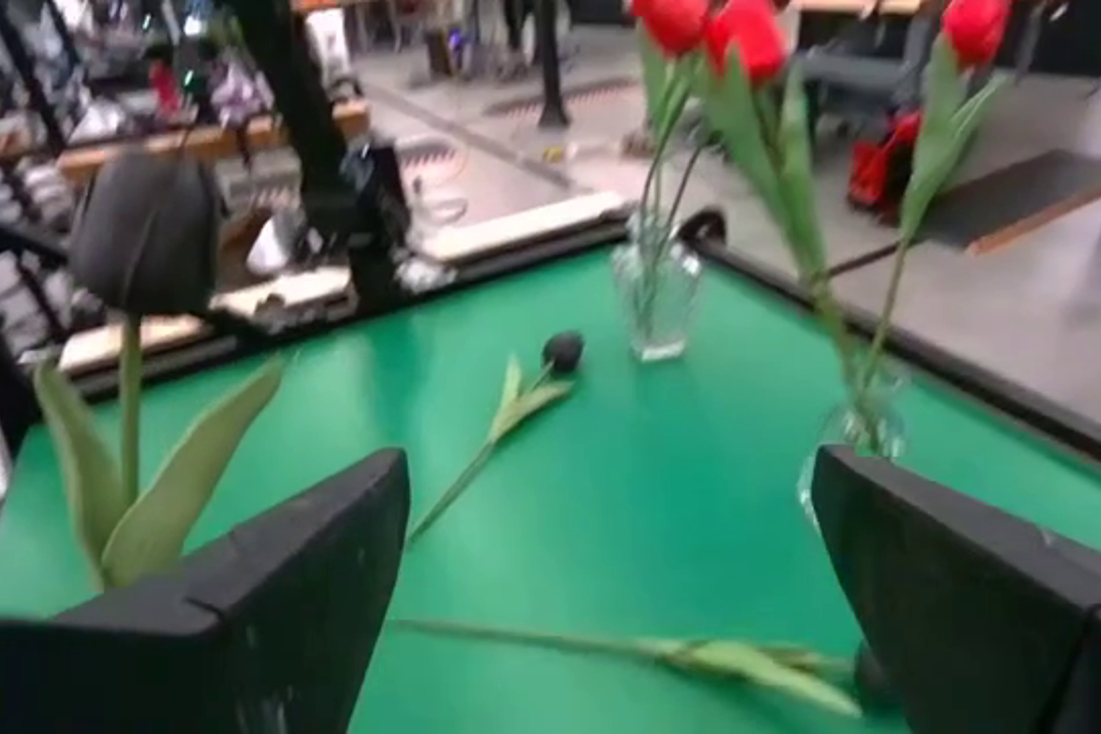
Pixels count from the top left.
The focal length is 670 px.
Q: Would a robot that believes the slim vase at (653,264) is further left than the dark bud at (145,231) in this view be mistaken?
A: Yes
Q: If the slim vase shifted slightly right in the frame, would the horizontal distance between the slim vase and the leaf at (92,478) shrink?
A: No
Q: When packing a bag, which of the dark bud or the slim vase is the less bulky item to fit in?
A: The dark bud
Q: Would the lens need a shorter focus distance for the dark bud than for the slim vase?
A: Yes
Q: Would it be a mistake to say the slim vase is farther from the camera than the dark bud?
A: No
